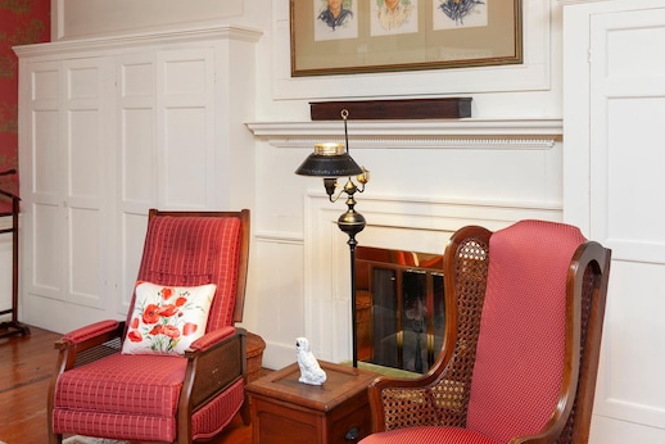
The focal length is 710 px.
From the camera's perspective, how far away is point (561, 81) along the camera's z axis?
10.0ft

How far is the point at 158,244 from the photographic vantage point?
3523 millimetres

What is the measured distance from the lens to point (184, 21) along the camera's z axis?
4.37m

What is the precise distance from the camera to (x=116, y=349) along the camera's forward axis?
3259mm

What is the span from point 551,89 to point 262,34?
5.66 feet

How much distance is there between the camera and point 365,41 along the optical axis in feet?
12.0

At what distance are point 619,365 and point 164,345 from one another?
74.7 inches

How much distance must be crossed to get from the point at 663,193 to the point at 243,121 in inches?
89.3

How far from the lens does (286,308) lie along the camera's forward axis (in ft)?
13.3

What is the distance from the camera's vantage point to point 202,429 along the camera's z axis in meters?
2.93

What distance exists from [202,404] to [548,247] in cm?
157

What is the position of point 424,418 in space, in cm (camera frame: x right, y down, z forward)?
(30, 65, 233)

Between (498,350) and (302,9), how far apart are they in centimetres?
235

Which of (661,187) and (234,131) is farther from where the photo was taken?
(234,131)

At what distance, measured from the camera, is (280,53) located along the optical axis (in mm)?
3981

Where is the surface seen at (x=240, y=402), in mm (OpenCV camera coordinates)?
(-421, 829, 3289)

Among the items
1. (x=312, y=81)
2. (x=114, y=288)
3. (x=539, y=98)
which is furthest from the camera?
(x=114, y=288)

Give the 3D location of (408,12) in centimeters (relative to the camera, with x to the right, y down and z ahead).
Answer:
(38, -105, 349)

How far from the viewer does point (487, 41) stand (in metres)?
3.25

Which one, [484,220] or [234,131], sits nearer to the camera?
[484,220]

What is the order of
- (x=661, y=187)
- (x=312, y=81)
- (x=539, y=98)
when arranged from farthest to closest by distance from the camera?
1. (x=312, y=81)
2. (x=539, y=98)
3. (x=661, y=187)

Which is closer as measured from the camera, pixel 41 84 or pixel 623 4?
pixel 623 4

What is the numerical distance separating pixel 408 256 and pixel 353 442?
1185 mm
